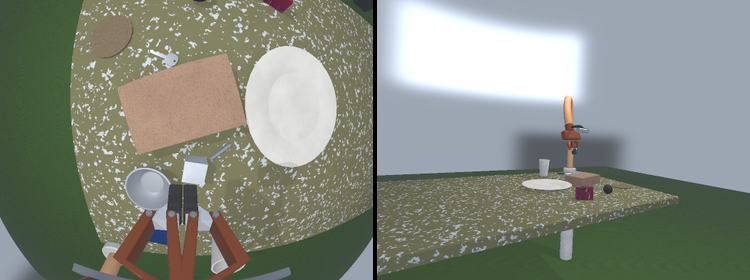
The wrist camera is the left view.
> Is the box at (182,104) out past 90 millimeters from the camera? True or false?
true
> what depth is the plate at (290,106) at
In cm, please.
I'd estimate 24.5 centimeters.
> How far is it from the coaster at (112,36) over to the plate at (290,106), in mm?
Somewhere around 358 millimeters.
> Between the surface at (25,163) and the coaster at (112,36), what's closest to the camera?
I'd say the coaster at (112,36).
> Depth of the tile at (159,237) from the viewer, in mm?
Approximately 317 millimeters.
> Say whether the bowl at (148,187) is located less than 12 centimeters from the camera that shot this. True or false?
false
